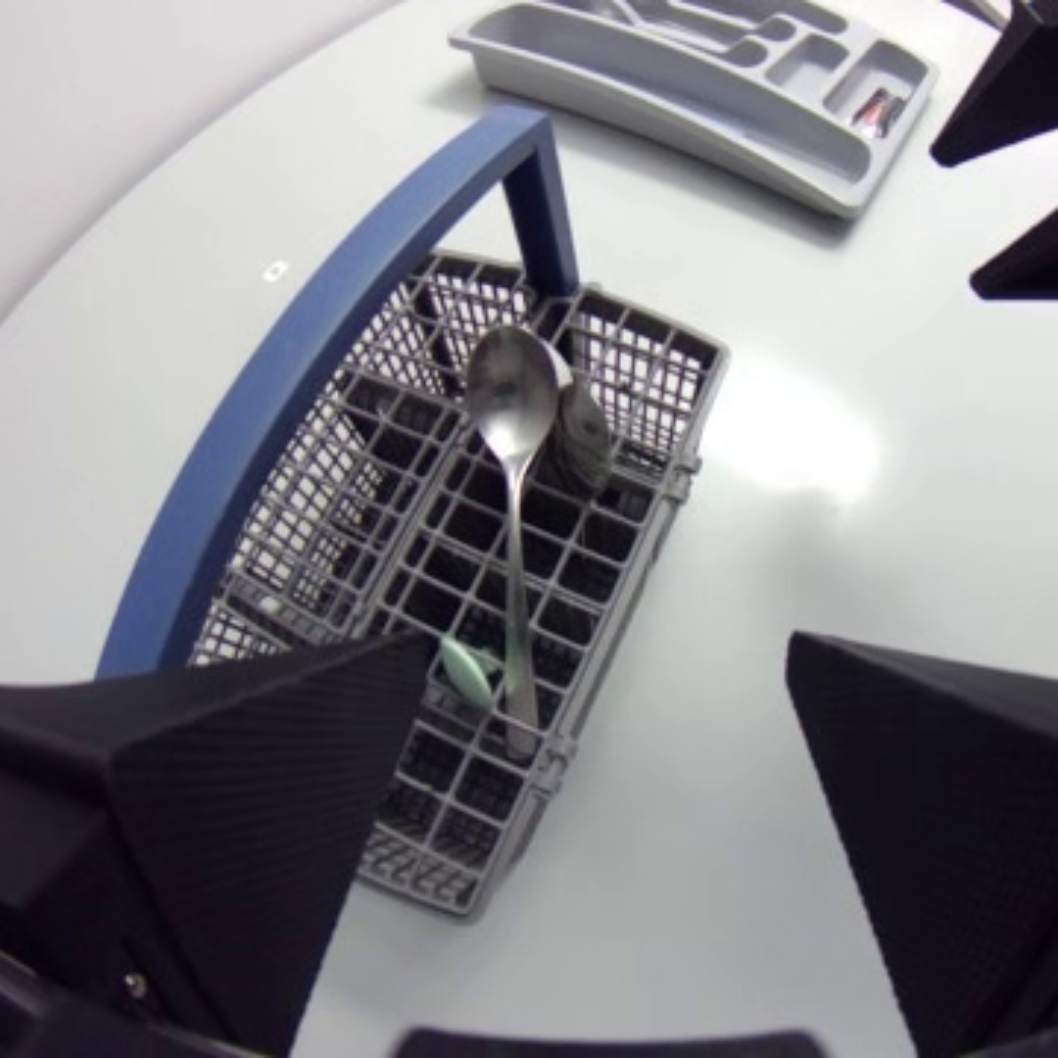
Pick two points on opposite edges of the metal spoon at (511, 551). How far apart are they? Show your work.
Real span ≈ 12.8 cm
Endpoints: (511, 327), (511, 753)
Apparent span = 753 − 327 = 426 px
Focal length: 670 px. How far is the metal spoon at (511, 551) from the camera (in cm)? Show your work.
Distance from the camera = focal length × real span ÷ apparent span = 670 × 12.8 ÷ 426 = 20.1 cm
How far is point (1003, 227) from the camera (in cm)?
43.9
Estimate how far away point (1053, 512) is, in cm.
33.9
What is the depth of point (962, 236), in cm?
43.1
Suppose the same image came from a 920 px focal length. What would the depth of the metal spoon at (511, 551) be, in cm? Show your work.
Distance from the camera = focal length × real span ÷ apparent span = 920 × 12.8 ÷ 426 = 27.6 cm
